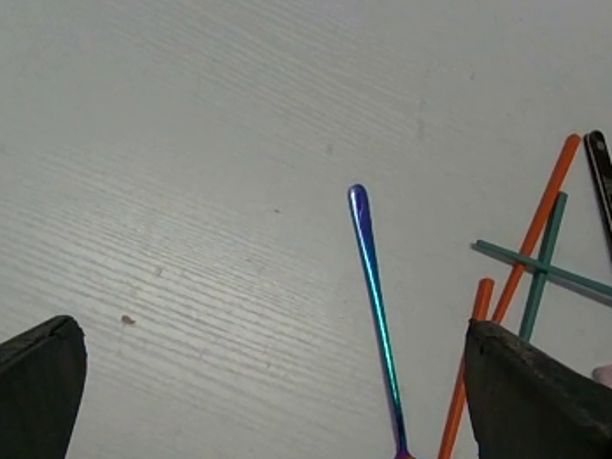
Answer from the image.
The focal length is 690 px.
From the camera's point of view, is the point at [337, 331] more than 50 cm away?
no
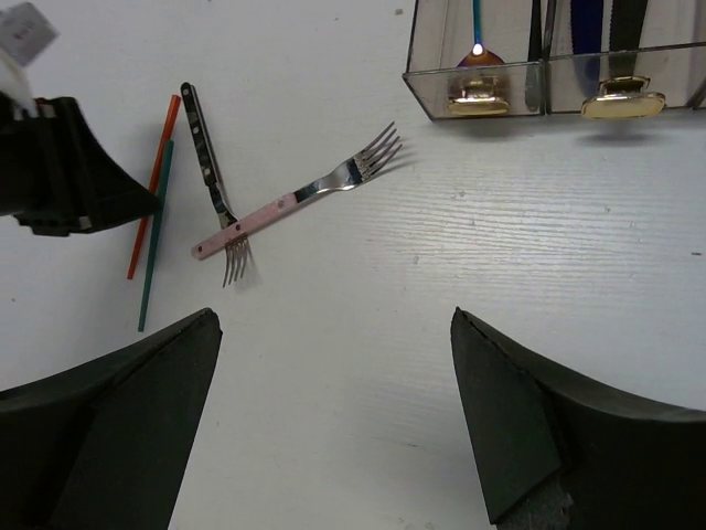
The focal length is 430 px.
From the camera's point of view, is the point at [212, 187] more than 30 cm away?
yes
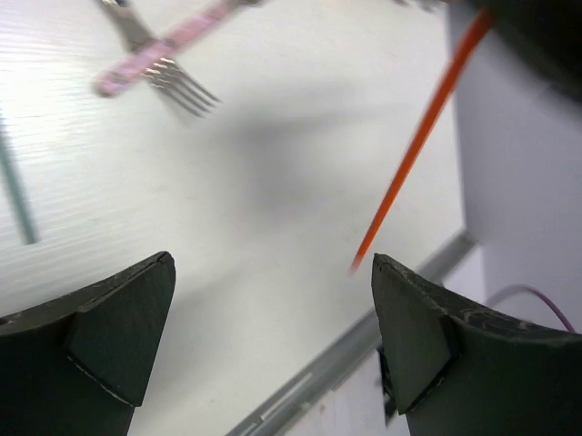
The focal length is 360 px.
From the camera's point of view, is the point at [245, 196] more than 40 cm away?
no
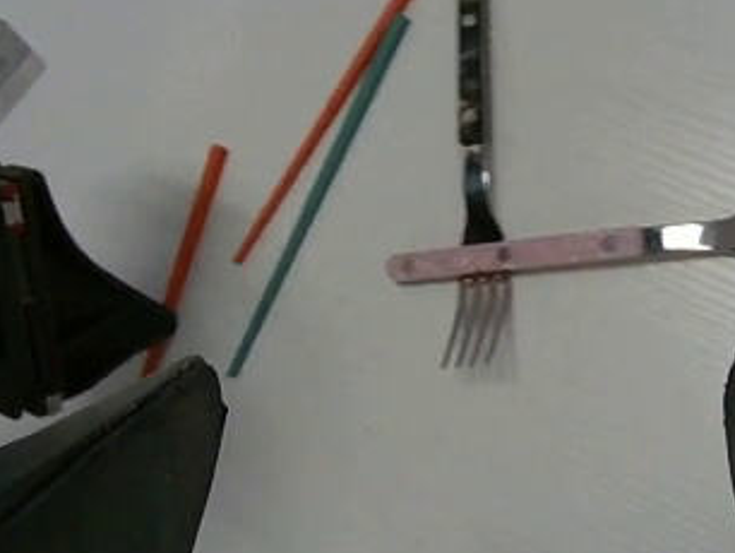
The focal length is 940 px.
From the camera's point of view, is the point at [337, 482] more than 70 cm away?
no
